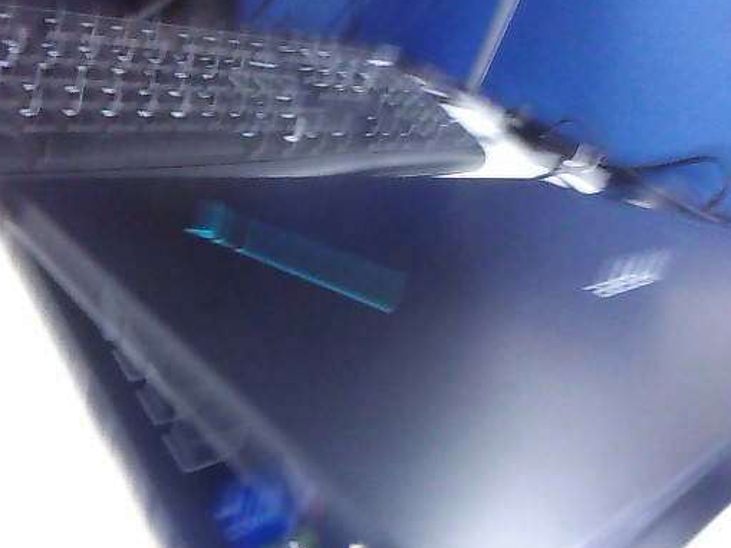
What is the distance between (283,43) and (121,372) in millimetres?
336

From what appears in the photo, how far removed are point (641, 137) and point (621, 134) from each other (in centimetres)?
2.5

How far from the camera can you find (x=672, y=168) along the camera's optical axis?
73.5cm

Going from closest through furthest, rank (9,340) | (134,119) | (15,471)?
(15,471) < (9,340) < (134,119)

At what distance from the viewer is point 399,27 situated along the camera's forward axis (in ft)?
2.546

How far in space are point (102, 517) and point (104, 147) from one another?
17.7 cm

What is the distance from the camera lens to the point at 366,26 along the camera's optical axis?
2.425 ft

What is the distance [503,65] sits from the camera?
87.2 cm

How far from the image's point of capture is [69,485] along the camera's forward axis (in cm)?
17.8

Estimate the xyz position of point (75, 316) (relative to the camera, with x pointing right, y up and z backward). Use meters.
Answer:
(-0.093, -0.014, -0.213)

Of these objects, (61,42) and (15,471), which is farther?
(61,42)

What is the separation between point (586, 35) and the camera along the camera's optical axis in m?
0.781

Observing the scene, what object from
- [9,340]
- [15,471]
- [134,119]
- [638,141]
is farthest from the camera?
[638,141]

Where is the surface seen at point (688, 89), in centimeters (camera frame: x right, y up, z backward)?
(35.2, 20.1, -70.7)

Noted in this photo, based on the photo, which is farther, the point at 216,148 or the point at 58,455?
the point at 216,148

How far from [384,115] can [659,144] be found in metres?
0.433

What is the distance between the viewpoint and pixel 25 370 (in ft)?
0.677

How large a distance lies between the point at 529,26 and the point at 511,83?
72mm

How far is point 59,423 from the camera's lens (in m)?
0.194

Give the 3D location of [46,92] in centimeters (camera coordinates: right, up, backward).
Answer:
(-14.4, 8.2, -30.5)

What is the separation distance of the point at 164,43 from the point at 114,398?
0.265 meters

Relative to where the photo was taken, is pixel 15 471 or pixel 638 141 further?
pixel 638 141

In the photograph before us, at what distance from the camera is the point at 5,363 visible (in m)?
0.207
